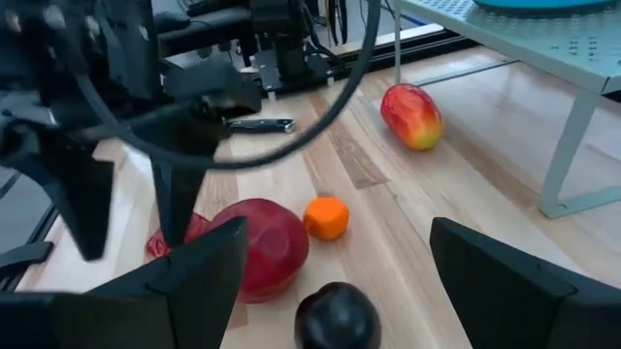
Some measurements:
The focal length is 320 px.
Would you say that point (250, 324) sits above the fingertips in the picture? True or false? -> False.
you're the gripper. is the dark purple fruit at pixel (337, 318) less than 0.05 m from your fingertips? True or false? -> False.
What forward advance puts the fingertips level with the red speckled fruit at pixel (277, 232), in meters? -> 0.11
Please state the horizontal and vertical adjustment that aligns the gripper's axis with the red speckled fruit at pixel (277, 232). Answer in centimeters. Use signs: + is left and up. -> [+4, -6]
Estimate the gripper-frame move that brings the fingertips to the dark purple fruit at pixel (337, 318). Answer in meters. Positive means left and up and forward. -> [-0.01, -0.10, +0.06]
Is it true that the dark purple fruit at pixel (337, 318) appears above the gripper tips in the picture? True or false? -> False.
